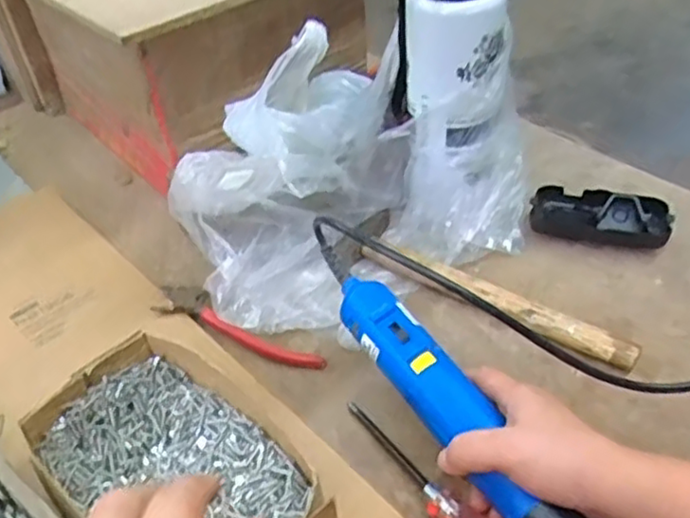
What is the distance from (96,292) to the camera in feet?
1.815

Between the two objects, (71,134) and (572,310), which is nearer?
(572,310)

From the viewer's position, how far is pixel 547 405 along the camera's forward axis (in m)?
0.384

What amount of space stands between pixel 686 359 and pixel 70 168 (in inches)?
23.38

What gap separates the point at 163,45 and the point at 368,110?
171mm

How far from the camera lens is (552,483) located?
13.82 inches

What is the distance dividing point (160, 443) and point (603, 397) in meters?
0.291

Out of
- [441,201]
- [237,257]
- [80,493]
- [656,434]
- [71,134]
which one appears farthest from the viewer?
[71,134]

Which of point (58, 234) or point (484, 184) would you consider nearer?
point (484, 184)

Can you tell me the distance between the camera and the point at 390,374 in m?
0.435

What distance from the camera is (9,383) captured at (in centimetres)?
49.2

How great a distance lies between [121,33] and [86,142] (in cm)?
31.6

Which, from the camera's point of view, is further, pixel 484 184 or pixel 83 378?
pixel 484 184

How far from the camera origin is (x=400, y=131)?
0.545m

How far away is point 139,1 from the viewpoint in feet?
1.677

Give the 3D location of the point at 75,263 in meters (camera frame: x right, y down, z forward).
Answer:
(-0.232, 0.004, 0.587)

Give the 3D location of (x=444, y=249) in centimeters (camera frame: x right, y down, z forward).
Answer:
(8.3, -0.8, 57.1)

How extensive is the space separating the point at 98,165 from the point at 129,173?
0.131ft

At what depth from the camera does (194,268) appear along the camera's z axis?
0.583 m

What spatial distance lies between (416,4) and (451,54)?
4.5 cm

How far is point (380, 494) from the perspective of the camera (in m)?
0.423

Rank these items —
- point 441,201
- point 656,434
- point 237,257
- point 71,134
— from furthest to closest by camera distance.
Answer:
point 71,134
point 441,201
point 237,257
point 656,434

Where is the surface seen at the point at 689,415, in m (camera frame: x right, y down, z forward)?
(0.225, 0.102, 0.445)
